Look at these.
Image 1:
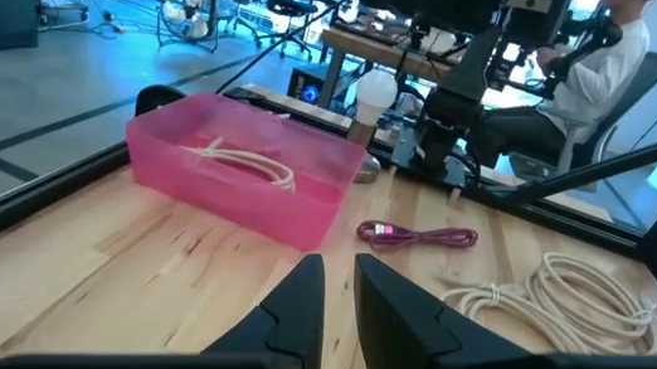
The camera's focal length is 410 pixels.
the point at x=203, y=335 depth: 31.5 cm
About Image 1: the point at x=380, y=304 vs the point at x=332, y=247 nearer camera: The point at x=380, y=304
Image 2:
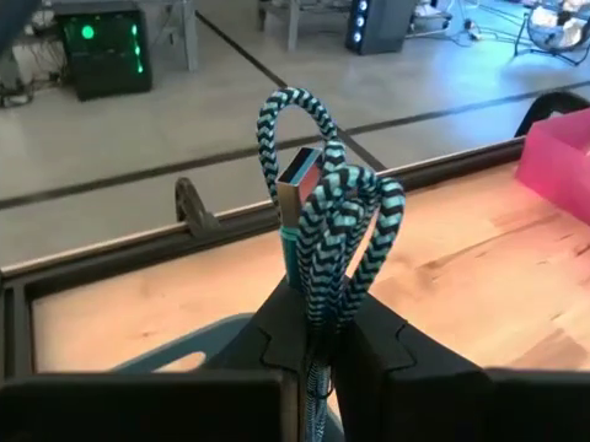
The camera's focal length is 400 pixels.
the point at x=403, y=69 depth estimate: 327.3 cm
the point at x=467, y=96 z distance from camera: 294.0 cm
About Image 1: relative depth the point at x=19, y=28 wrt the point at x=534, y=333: 249.0 cm
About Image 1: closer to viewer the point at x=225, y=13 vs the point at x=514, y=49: The point at x=514, y=49
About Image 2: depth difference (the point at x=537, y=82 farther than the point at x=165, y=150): 118.1 cm
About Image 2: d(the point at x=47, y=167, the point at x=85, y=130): 36.7 cm
